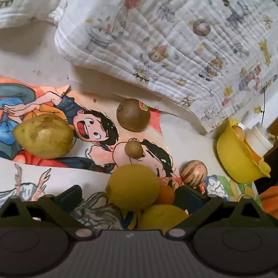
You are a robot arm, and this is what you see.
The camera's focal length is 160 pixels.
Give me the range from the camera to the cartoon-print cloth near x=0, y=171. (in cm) About 11.9 cm
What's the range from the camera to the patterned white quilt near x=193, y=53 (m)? About 0.233 m
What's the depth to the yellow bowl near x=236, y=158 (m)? About 0.349 m
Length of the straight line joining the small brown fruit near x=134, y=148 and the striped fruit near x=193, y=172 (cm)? About 10.9 cm
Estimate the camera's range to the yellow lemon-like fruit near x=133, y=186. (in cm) About 15.6 cm
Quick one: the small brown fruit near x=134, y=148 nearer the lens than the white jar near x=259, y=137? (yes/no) Yes
